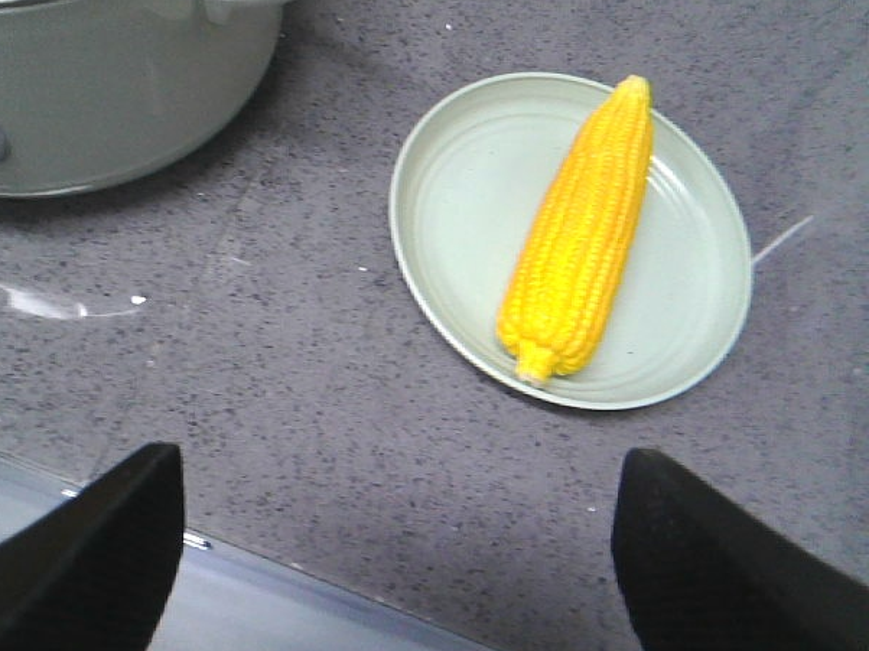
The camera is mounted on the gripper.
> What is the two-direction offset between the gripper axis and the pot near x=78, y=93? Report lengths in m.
Move the gripper 0.122 m left and 0.054 m up.
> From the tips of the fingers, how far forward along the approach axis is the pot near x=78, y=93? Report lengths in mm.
Approx. 187 mm.
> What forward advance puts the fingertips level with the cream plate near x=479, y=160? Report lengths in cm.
Approximately 30.2 cm.
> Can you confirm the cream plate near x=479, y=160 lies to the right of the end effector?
yes
